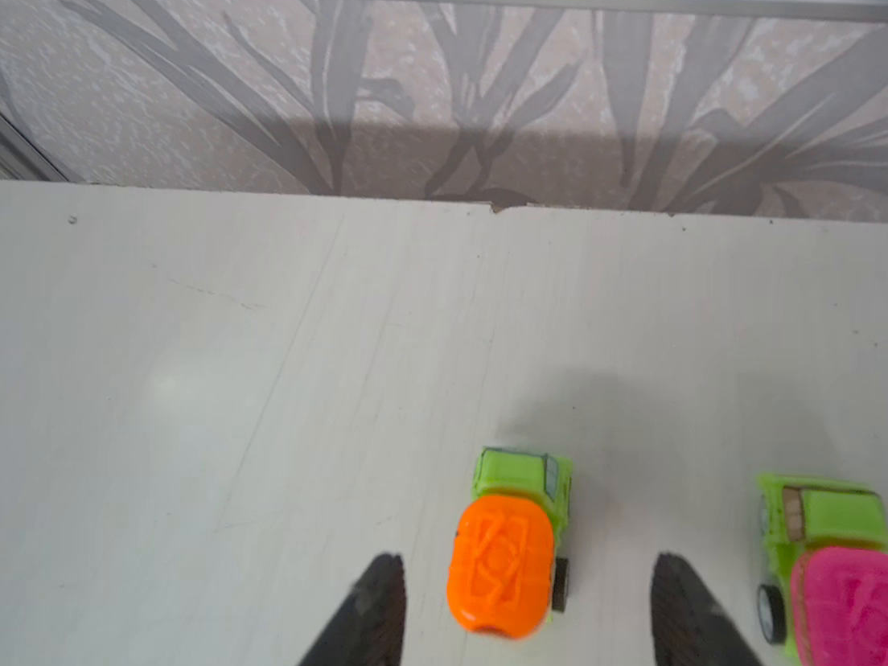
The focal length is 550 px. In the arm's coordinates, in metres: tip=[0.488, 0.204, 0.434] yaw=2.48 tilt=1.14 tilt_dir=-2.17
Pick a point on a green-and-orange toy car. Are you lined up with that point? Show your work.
Green-and-orange toy car: pixel (505, 588)
Going straight down, the gripper lands at: (536, 617)
Offset right in the image ~ -0.007 m
Offset up in the image ~ 0.006 m
Image right, in the arm's axes = (cos(yaw), sin(yaw)) = (cos(2.48), sin(2.48)) = (-0.789, 0.614)
Image up, in the arm's axes = (-sin(yaw), cos(yaw)) = (-0.614, -0.789)
Move = offset right * image right + offset up * image up = -0.007 * (-0.789, 0.614) + 0.006 * (-0.614, -0.789) = (0.002, -0.009) m
New position = tip + move = (0.488, 0.204) + (0.002, -0.009) = (0.490, 0.195) m
Distance to move = sqrt(0.002**2 + (-0.009)**2) = 0.009 m
Lined up (within 0.02 m)? 0.009 < 0.02, so yes
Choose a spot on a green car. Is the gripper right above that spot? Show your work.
Green car: pixel (816, 511)
Going straight down, the gripper lands at: (536, 617)
Offset right in the image ~ 0.071 m
Offset up in the image ~ 0.021 m
Image right, in the arm's axes = (cos(yaw), sin(yaw)) = (cos(2.48), sin(2.48)) = (-0.789, 0.614)
Image up, in the arm's axes = (-sin(yaw), cos(yaw)) = (-0.614, -0.789)
Move = offset right * image right + offset up * image up = 0.071 * (-0.789, 0.614) + 0.021 * (-0.614, -0.789) = (-0.069, 0.027) m
New position = tip + move = (0.488, 0.204) + (-0.069, 0.027) = (0.419, 0.231) m
Distance to move = sqrt((-0.069)**2 + 0.027**2) = 0.074 m
Lined up (within 0.02 m)? 0.074 >= 0.02, so no
